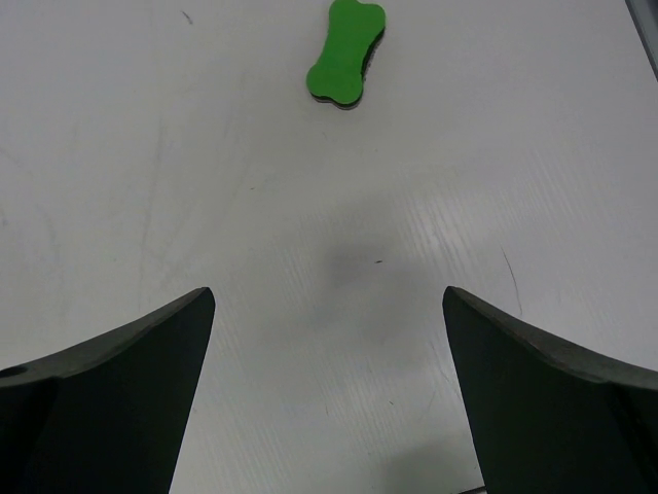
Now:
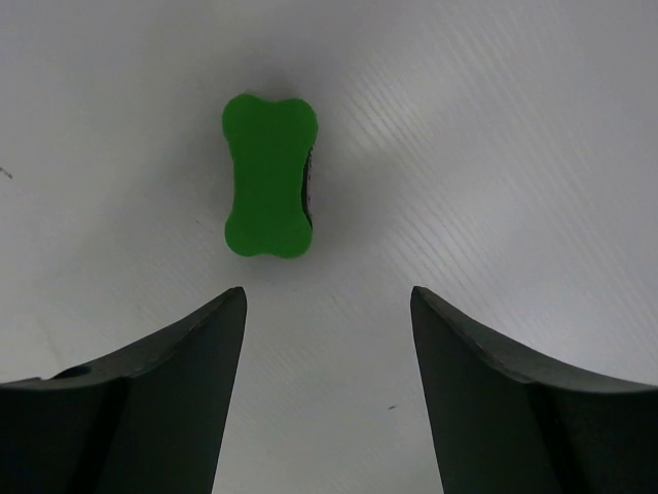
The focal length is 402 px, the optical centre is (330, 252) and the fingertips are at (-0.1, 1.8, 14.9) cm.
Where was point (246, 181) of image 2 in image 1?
[332, 44]
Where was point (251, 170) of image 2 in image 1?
[337, 37]
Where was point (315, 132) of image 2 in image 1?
[382, 26]
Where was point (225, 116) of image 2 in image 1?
[332, 4]
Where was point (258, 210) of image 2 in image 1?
[333, 64]
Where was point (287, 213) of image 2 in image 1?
[350, 72]
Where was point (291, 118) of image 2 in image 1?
[370, 14]
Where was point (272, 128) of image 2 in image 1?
[358, 16]
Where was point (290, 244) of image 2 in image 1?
[345, 94]
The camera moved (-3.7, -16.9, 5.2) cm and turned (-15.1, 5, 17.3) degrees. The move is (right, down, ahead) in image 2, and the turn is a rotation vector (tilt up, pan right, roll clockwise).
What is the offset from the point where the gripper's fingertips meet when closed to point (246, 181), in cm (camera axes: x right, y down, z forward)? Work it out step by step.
In image 1: (332, 44)
Lens distortion: small
With the camera's turn undone = (332, 44) rotated by (15.1, -5, -17.3) degrees = (200, -100)
Shift in y = -100 - 181 = -281 px
Pixels from centre = -100 - 252 = -352 px
Depth = (focal length * move down - pixels from centre * move ahead) / shift = (402 * (-16.9) - (-352) * 5.2) / (-281) = (-6793.8 - (-1830.4)) / (-281) = -4963.4 / (-281) = 17.7 cm
Right of the camera = (x - centre x) * depth / focal length = (246 - 330) * 17.7 / 402 = -3.7 cm
Down from the camera = (y - centre y) * depth / focal length = (181 - 252) * 17.7 / 402 = -3.1 cm
From the fingertips = (right, down, depth) - fingertips = (-3.7, -3.1, 17.7) - (-0.1, 1.8, 14.9) = (-3.6, -4.9, 2.8) cm
Would the fingertips close on that exact spot? no
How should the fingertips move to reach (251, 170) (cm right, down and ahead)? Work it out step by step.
In image 1: (337, 37)
Lens distortion: small
With the camera's turn undone = (337, 37) rotated by (15.1, -5, -17.3) degrees = (203, -112)
Shift in y = -112 - 170 = -282 px
Pixels from centre = -112 - 252 = -364 px
Depth = (focal length * move down - pixels from centre * move ahead) / shift = (402 * (-16.9) - (-364) * 5.2) / (-282) = (-6793.8 - (-1892.8)) / (-282) = -4901 / (-282) = 17.4 cm
Right of the camera = (x - centre x) * depth / focal length = (251 - 330) * 17.4 / 402 = -3.4 cm
Down from the camera = (y - centre y) * depth / focal length = (170 - 252) * 17.4 / 402 = -3.5 cm
From the fingertips = (right, down, depth) - fingertips = (-3.4, -3.5, 17.4) - (-0.1, 1.8, 14.9) = (-3.3, -5.3, 2.5) cm
Would the fingertips close on that exact spot? no
